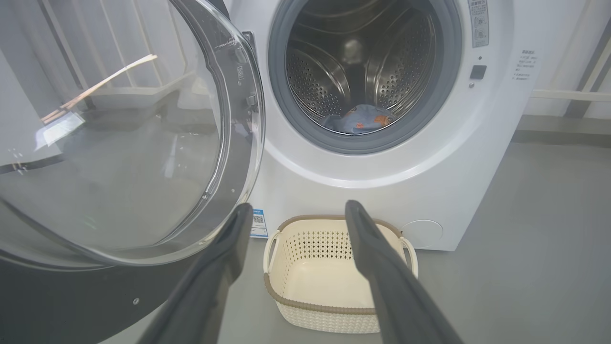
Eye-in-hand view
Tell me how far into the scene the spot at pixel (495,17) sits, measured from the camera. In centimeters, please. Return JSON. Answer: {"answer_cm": 32.8}
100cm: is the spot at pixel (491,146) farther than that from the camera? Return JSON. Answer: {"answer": false}
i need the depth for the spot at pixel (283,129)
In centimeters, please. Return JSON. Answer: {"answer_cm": 47.2}
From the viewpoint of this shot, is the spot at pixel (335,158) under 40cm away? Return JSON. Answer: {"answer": false}
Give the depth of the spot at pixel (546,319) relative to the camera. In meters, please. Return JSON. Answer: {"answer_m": 0.445}
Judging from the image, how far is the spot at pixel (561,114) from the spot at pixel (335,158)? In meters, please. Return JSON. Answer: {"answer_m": 1.481}
